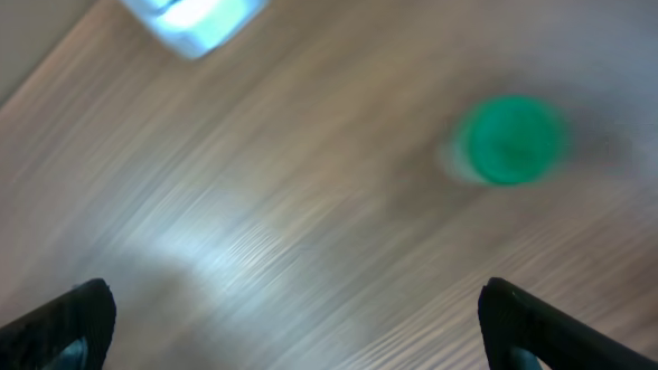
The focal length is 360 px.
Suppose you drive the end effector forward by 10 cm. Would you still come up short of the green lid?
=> yes
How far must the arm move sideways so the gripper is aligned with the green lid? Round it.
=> The TCP must translate sideways to align with the green lid, by 14 cm right.
